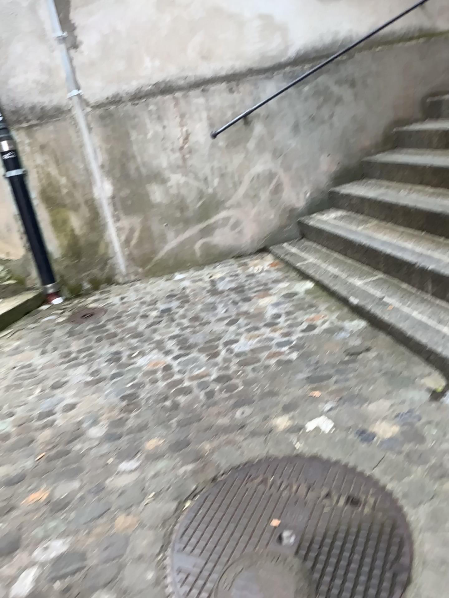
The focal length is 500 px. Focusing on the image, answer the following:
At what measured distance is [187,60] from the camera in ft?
12.0

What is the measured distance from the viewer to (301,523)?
58.3 inches

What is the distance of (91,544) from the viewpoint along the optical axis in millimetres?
1556

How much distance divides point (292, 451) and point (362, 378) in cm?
50

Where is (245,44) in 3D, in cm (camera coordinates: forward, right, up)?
(370, 16, 185)

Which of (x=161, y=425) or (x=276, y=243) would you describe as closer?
(x=161, y=425)

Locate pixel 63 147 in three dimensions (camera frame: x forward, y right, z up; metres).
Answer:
(3.63, -1.17, 1.06)

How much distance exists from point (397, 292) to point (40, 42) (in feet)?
9.62

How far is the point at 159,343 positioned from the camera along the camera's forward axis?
2.75m

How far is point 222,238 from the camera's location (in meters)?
3.97

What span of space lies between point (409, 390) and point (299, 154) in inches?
96.9

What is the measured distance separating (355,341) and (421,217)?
973 millimetres

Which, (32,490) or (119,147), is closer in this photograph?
(32,490)

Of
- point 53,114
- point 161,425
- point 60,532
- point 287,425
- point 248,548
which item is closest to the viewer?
point 248,548

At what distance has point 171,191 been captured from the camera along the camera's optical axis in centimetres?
383

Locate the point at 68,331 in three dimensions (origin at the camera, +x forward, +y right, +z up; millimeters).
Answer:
(3104, -969, -245)

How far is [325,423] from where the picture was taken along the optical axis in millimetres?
1877

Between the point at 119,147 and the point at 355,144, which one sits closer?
the point at 119,147

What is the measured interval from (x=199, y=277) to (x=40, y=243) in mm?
1243

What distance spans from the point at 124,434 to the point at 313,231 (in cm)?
229

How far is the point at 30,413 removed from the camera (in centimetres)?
233

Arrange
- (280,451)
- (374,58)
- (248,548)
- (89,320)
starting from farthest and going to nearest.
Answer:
(374,58), (89,320), (280,451), (248,548)

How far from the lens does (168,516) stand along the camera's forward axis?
160 cm
